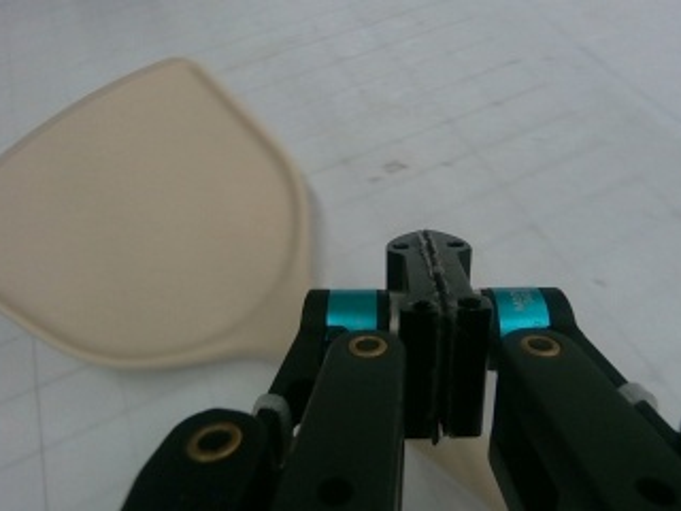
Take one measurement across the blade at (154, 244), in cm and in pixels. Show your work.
Real span ~ 10.4 cm
Endpoints: (43, 339), (273, 143)
Apparent span = sqrt((273 - 43)**2 + (339 - 143)**2) = 302 px
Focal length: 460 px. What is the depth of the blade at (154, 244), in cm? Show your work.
Distance = focal length * real span / apparent span = 460 * 10.4 / 302 = 15.8 cm
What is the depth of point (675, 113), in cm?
18.8
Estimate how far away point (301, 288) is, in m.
0.152
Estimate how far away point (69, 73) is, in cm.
21.8
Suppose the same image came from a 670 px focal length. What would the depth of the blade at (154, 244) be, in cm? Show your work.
Distance = focal length * real span / apparent span = 670 * 10.4 / 302 = 23.1 cm
